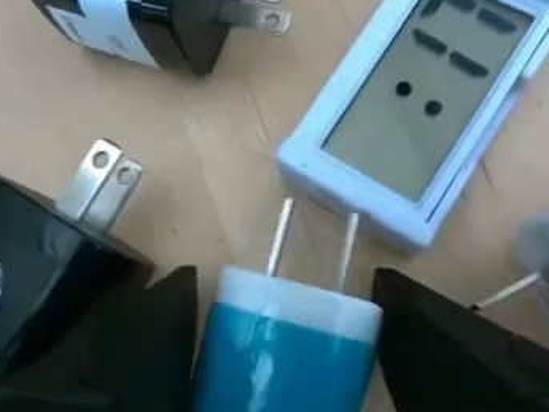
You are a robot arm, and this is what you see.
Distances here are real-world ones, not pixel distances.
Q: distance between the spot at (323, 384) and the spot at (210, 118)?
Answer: 6.7 centimeters.
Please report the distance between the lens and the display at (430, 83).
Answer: 10.6 centimeters.
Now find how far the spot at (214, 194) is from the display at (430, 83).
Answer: 5.2 centimeters.
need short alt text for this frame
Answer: Gripper over plug adapters and a small LCD device
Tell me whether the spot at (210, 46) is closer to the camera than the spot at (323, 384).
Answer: Nope.
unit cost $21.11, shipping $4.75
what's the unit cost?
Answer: $21.11
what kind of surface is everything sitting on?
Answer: A light tan, wood-like surface.
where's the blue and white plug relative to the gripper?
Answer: It's between the two dark gripper fingers at the bottom of the photo.
